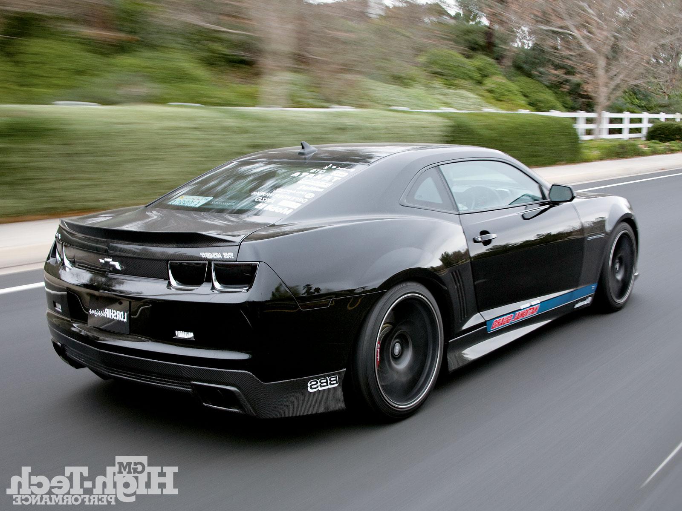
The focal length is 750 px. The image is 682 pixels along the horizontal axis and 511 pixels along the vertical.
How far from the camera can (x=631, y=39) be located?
2877 centimetres

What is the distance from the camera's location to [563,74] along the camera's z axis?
3469 centimetres

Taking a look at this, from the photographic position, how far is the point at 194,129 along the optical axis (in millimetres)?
11531

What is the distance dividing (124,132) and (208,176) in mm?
6341

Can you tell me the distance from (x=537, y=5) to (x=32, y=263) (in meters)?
25.5

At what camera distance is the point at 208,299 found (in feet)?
10.5

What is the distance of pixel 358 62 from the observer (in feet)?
63.4

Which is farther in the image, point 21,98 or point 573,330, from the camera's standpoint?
point 21,98

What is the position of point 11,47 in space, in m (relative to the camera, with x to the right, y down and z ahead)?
(-6.54, -4.14, 14.94)

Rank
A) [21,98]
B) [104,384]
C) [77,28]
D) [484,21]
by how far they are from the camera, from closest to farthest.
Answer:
[104,384]
[21,98]
[77,28]
[484,21]

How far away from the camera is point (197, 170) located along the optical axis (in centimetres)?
1152

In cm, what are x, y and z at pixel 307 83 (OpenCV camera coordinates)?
(-80, -417, 1820)

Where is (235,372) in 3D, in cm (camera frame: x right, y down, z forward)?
(-45, 50, 323)

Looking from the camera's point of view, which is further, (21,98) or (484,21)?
(484,21)

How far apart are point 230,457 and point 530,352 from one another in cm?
233

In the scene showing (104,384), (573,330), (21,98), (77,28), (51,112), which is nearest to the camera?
(104,384)

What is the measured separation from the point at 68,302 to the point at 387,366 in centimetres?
162

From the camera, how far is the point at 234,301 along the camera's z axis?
318cm

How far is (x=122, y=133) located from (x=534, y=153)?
12786 millimetres

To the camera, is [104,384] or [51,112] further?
[51,112]

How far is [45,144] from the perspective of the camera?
955 centimetres

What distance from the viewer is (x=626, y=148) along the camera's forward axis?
981 inches

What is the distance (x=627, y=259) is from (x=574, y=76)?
31.3m
